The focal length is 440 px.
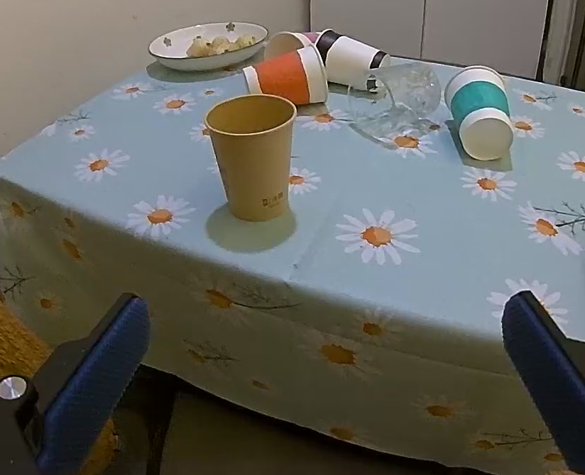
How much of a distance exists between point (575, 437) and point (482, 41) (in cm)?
181.3

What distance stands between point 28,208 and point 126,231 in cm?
17.2

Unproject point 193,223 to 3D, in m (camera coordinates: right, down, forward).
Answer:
(-0.084, -0.011, 0.366)

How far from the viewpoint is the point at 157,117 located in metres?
0.526

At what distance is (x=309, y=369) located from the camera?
0.371 metres

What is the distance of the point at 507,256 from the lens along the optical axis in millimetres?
315

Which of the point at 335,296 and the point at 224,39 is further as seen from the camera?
the point at 224,39

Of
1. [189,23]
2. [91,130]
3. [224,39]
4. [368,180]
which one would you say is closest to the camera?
[368,180]

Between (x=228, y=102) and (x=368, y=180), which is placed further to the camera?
(x=368, y=180)

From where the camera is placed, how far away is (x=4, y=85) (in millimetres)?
674

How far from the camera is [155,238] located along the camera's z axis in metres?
0.353

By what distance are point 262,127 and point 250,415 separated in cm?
48.8

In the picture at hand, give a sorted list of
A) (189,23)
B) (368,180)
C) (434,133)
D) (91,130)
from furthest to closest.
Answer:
(189,23)
(91,130)
(434,133)
(368,180)

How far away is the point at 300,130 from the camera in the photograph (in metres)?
0.484

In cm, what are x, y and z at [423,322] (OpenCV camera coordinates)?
(8.6, 5.8, 28.0)

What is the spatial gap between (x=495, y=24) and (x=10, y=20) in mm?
1649

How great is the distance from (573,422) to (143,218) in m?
0.361

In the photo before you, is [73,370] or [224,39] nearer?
[73,370]

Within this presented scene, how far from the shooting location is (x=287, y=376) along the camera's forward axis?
39.5 centimetres

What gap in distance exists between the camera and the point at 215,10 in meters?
1.220

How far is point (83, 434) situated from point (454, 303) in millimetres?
260

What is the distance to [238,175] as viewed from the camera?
13.06 inches

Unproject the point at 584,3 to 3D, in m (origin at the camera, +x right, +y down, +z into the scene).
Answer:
(0.909, -0.704, 0.984)
